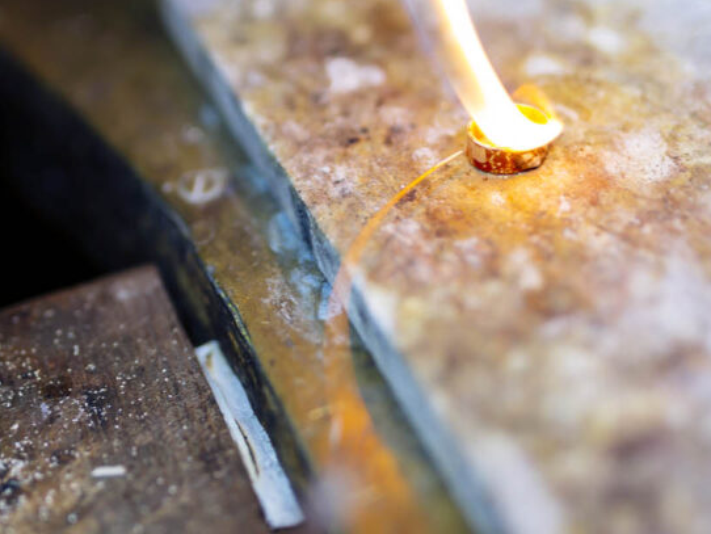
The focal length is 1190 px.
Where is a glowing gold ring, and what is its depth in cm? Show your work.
Position in the image: (504, 154)
Endpoints: (468, 160), (552, 141)
Apparent size = sqrt((552 - 468)**2 + (160 - 141)**2) = 86 px
Actual size ~ 1.9 cm
Distance = focal length * actual size / apparent size = 1190 * 1.9 / 86 = 26.3 cm
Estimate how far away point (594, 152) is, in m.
0.266
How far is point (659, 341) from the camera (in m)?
0.230
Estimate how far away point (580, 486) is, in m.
0.214
